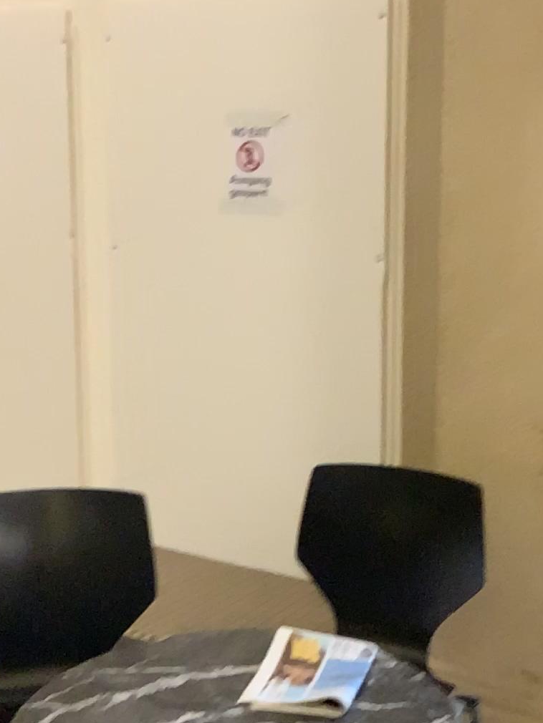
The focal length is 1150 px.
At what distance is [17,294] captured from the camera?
15.6 ft

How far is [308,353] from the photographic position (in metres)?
4.02

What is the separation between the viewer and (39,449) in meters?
4.83

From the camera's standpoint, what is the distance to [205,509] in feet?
14.3

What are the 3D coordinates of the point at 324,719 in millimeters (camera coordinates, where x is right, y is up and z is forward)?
(76, -517, 1670)

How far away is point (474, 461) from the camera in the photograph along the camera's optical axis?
2.71 metres

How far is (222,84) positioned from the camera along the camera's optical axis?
4.06 metres

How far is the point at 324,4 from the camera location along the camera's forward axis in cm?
381

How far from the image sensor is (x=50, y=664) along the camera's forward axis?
2398 millimetres

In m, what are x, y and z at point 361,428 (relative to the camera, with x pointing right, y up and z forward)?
(0.31, -0.23, 3.93)

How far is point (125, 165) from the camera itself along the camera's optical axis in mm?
4343

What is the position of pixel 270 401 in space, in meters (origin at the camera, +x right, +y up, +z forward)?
(0.00, -0.15, 4.14)
